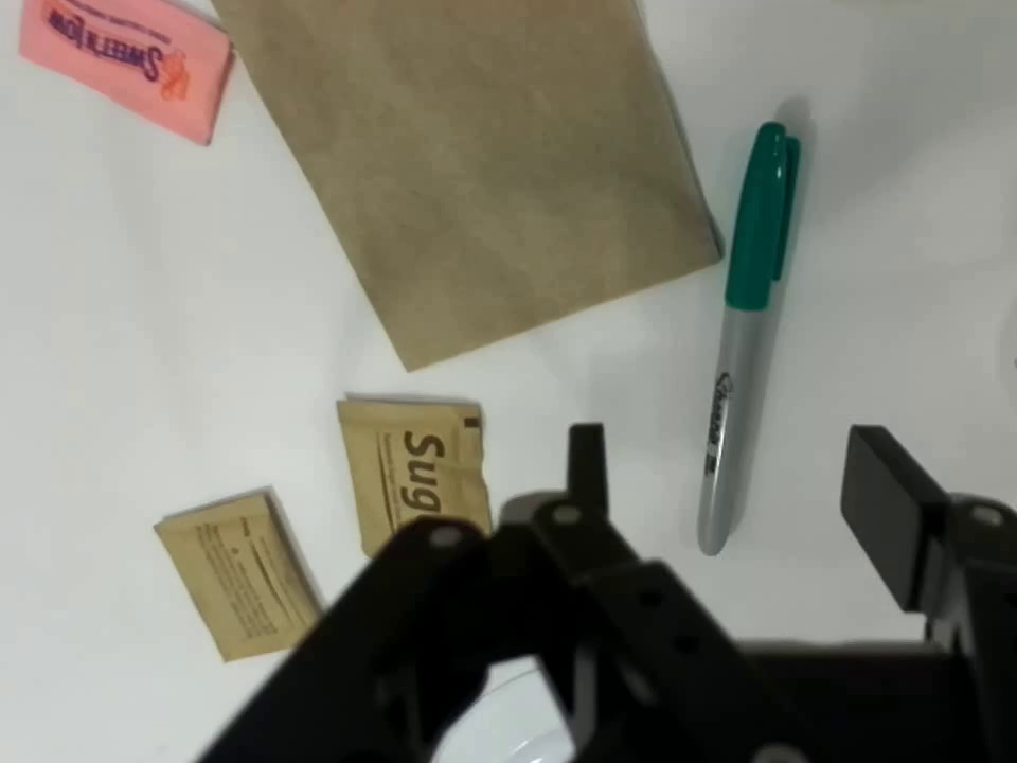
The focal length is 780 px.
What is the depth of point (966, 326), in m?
0.229
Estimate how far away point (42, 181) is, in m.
0.243
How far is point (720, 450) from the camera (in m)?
0.247
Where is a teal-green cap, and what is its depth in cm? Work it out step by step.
Position in the image: (771, 167)
Edges: (747, 310), (778, 124)
Apparent size = sqrt((778 - 747)**2 + (310 - 124)**2) = 189 px
True size ~ 5.2 cm
Depth = focal length * true size / apparent size = 780 * 5.2 / 189 = 21.5 cm
